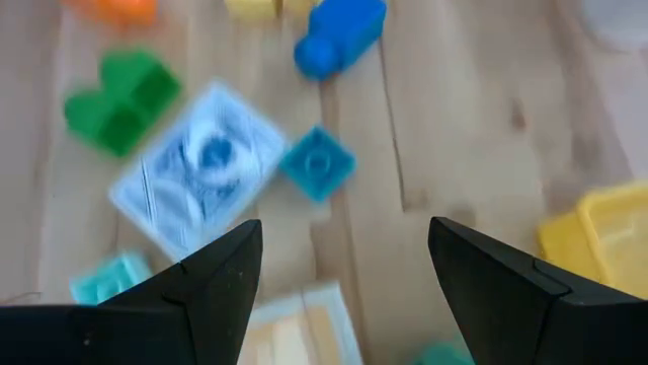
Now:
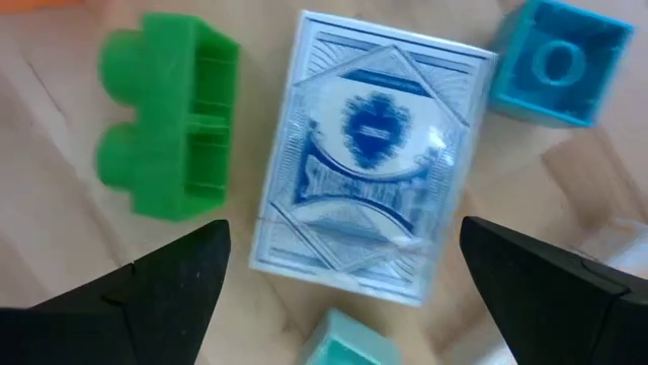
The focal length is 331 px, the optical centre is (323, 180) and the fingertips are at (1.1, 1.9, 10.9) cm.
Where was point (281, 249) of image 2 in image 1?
[131, 197]
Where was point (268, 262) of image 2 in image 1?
[121, 202]
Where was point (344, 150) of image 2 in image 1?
[195, 158]
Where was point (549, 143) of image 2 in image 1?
[317, 216]
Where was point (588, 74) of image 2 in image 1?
[331, 169]
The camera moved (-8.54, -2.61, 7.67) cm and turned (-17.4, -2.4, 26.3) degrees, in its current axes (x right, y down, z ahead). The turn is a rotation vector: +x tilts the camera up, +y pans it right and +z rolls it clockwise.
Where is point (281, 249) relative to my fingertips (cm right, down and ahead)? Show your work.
Same point in image 1: (131, 197)
Lens distortion: small
With the camera's turn undone = (131, 197) rotated by (17.4, 2.4, -26.3) degrees = (154, 178)
Parallax in x = 154 - 281 = -127 px
Pixels from centre = 154 - 323 = -169 px
Depth = (focal length · move right - pixels from centre · move ahead) / parallax = (331 · (-8.54) - (-169) · 7.67) / (-127) = (-2826.74 - (-1296.23)) / (-127) = -1530.51 / (-127) = 12.1 cm
Right of the camera = (x - centre x) · depth / focal length = (281 - 323) · 12.1 / 331 = -1.5 cm
Down from the camera = (y - centre y) · depth / focal length = (249 - 180) · 12.1 / 331 = 2.5 cm
Offset = (right, down, depth) - fingertips = (-1.5, 2.5, 12.1) - (1.1, 1.9, 10.9) = (-2.6, 0.6, 1.2) cm
Would the fingertips close on that exact spot? maybe
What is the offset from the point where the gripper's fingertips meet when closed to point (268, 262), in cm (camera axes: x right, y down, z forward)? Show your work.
Same point in image 1: (121, 202)
Lens distortion: small
With the camera's turn undone = (121, 202) rotated by (17.4, 2.4, -26.3) degrees = (149, 187)
Parallax in x = 149 - 268 = -119 px
Pixels from centre = 149 - 323 = -174 px
Depth = (focal length · move right - pixels from centre · move ahead) / parallax = (331 · (-8.54) - (-174) · 7.67) / (-119) = (-2826.74 - (-1334.58)) / (-119) = -1492.16 / (-119) = 12.5 cm
Right of the camera = (x - centre x) · depth / focal length = (268 - 323) · 12.5 / 331 = -2.1 cm
Down from the camera = (y - centre y) · depth / focal length = (262 - 180) · 12.5 / 331 = 3.1 cm
Offset = (right, down, depth) - fingertips = (-2.1, 3.1, 12.5) - (1.1, 1.9, 10.9) = (-3.2, 1.2, 1.6) cm
Would the fingertips close on that exact spot? maybe
